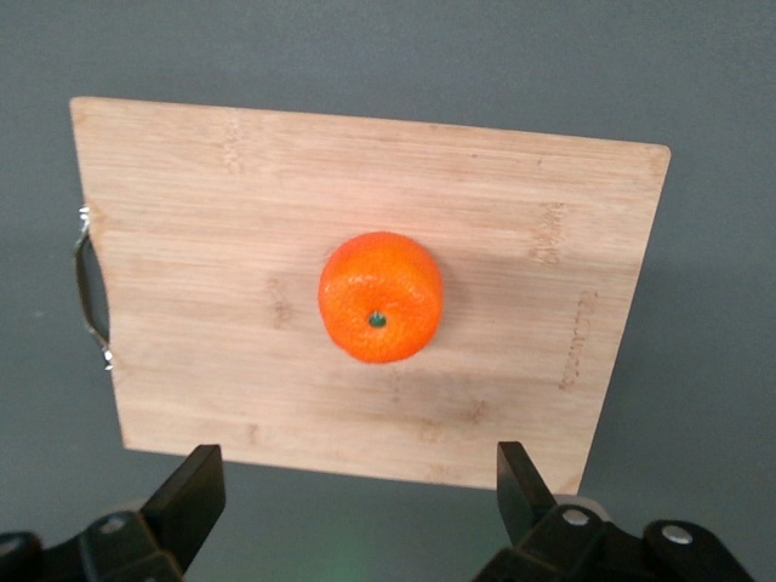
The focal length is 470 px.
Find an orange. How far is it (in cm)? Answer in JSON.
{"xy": [381, 281], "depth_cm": 22.9}
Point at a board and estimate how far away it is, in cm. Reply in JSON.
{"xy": [222, 206], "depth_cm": 27.4}
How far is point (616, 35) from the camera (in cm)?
24.3
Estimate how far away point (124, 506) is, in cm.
35.8
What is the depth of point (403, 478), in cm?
33.6
